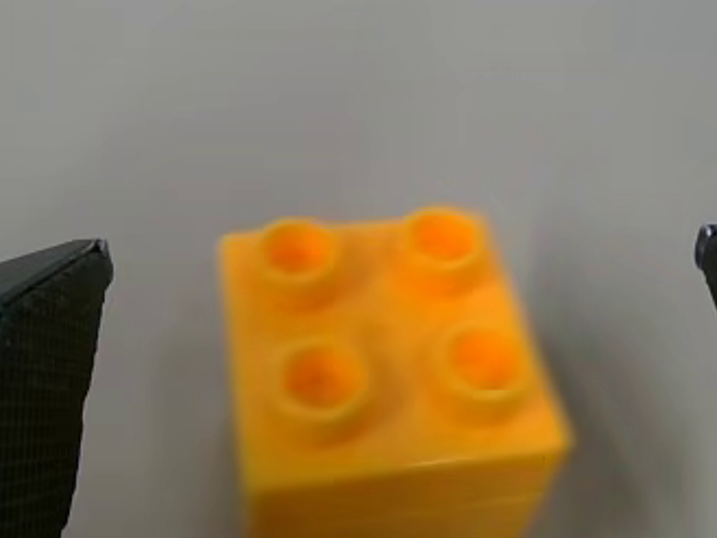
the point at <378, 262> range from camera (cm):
11
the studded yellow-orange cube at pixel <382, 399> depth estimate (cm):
10
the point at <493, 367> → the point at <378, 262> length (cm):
2
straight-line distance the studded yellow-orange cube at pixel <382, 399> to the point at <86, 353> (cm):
3
